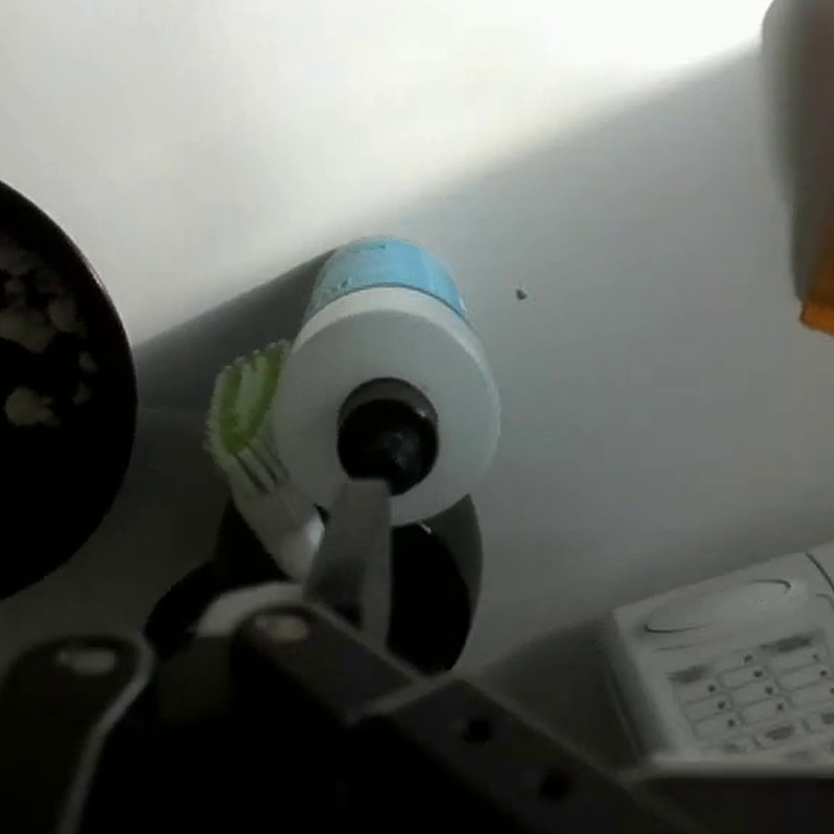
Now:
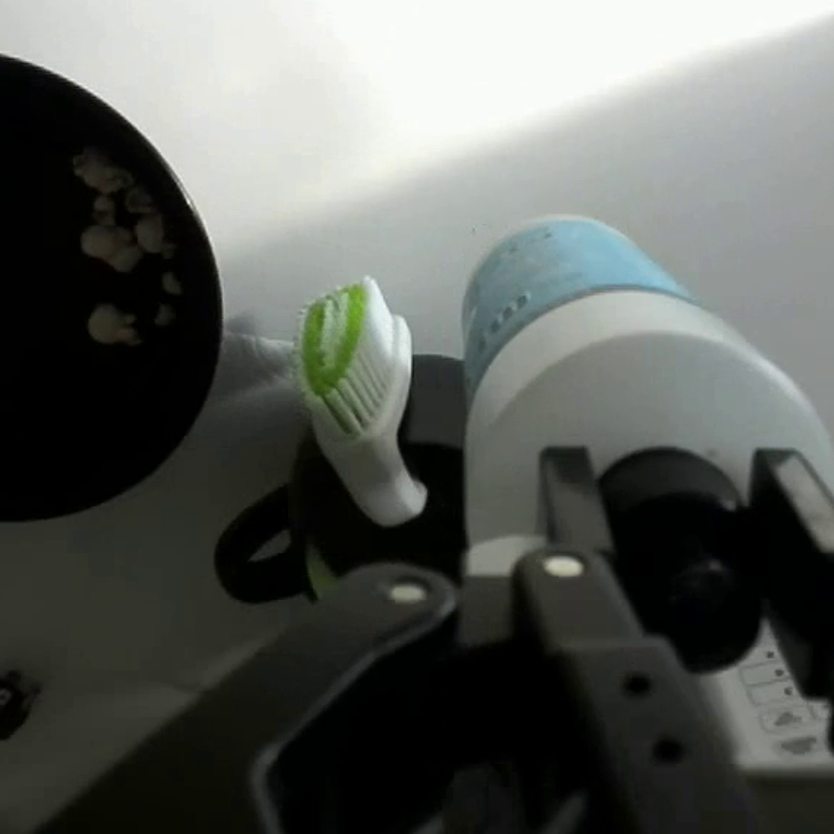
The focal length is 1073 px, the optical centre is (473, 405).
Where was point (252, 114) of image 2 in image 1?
[160, 192]
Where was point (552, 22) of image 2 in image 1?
[445, 88]
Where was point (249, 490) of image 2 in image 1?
[179, 566]
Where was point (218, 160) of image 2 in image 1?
[129, 238]
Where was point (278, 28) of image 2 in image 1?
[180, 108]
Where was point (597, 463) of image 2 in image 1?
moved
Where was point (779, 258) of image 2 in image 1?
[684, 300]
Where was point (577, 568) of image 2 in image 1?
on the gripper
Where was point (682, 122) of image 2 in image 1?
[579, 175]
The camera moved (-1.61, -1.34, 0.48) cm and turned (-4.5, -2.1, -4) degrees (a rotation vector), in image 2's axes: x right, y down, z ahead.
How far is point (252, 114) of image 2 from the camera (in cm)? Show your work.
Same point in image 1: (160, 192)
Lens distortion: small
Without the rotation = (160, 192) rotated by (4.5, 2.1, 4) degrees = (215, 85)
Disparity in x = 215 - 252 = -37 px
Pixels from centre = 215 - 473 = -258 px
Depth = (focal length × move right - pixels from centre × move ahead) / disparity = (1073 × (-1.61) - (-258) × 0.48) / (-37) = (-1727.53 - (-123.84)) / (-37) = -1603.69 / (-37) = 43.3 cm
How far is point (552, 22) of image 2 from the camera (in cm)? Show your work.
Same point in image 1: (445, 88)
Lens distortion: small
Without the rotation = (445, 88) rotated by (4.5, 2.1, 4) degrees = (510, -6)
Disparity in x = 510 - 552 = -42 px
Pixels from centre = 510 - 473 = 37 px
Depth = (focal length × move right - pixels from centre × move ahead) / disparity = (1073 × (-1.61) - 37 × 0.48) / (-42) = (-1727.53 - 17.76) / (-42) = -1745.29 / (-42) = 41.6 cm
